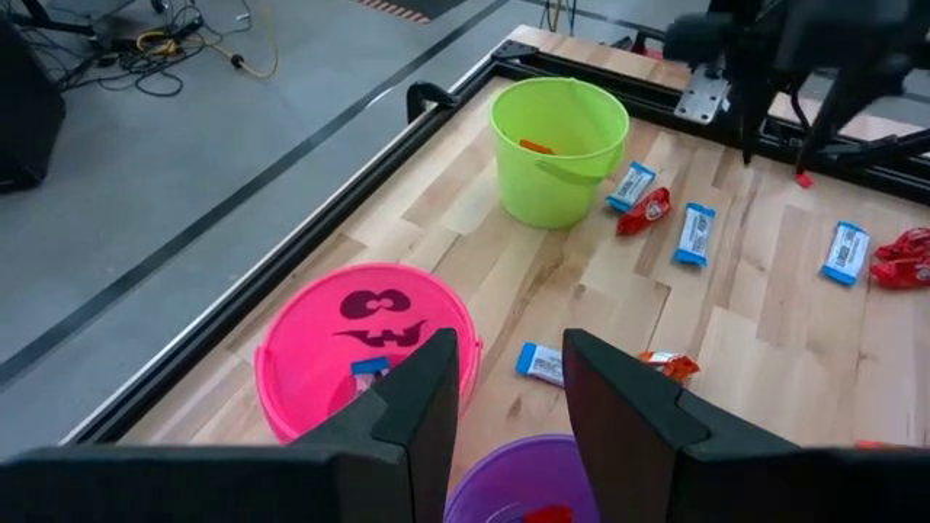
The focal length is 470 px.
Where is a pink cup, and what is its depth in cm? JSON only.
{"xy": [372, 310], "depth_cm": 39.6}
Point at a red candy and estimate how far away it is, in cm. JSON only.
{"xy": [654, 205], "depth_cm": 54.5}
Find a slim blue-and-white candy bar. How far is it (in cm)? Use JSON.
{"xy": [844, 263], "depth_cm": 50.7}
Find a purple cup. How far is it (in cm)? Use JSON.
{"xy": [528, 478], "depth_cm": 30.6}
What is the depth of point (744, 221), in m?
0.554
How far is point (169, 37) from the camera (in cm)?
259.8
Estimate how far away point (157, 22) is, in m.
2.694
